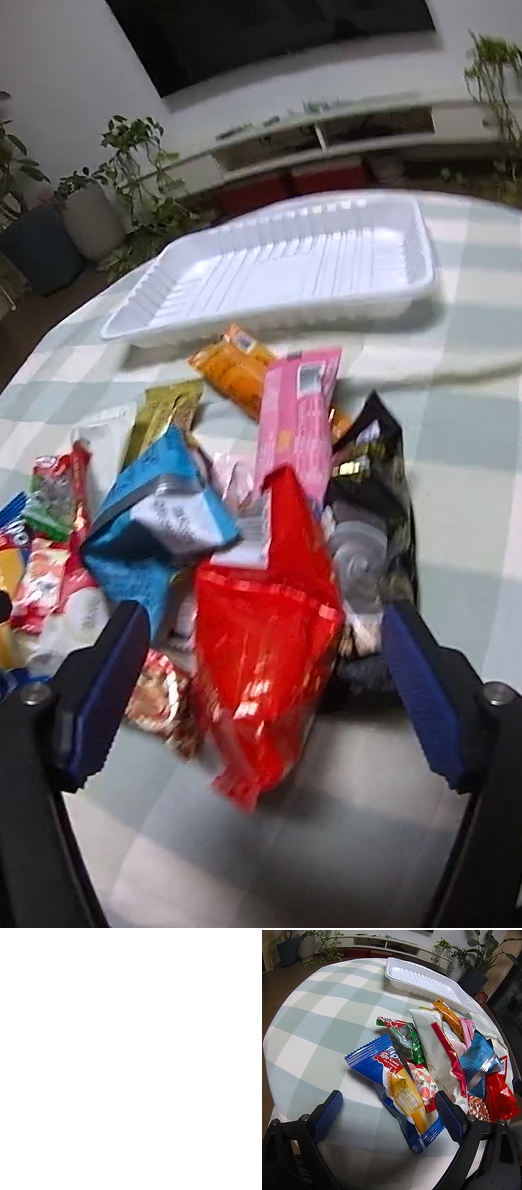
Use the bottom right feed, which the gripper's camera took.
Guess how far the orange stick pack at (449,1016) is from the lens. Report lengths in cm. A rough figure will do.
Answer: The depth is 21 centimetres.
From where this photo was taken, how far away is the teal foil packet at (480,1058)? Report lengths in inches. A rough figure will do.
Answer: That's 5 inches.
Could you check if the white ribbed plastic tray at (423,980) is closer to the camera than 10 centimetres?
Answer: no
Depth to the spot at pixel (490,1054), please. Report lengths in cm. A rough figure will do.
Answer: 13 centimetres, roughly.
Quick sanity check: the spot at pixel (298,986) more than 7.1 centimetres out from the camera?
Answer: yes
